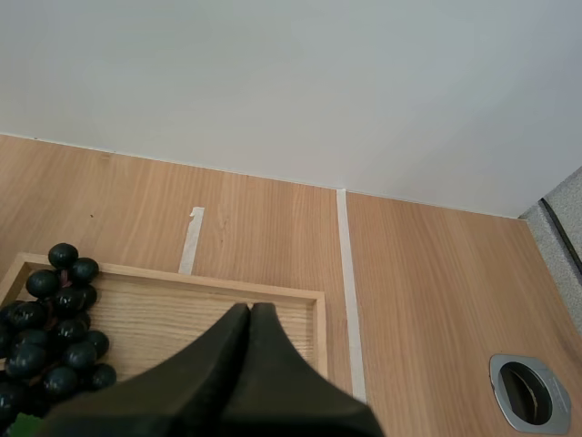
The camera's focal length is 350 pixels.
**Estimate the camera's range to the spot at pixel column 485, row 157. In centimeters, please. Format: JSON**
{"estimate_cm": 39.5}

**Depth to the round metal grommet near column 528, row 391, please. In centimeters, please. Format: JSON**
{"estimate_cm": 34.0}

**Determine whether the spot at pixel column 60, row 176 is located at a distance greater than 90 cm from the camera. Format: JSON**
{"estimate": false}

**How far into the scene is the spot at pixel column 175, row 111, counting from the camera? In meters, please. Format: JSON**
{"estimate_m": 0.352}

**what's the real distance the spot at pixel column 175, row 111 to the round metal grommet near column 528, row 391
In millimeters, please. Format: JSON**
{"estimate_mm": 444}

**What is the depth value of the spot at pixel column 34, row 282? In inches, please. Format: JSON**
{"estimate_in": 10.0}

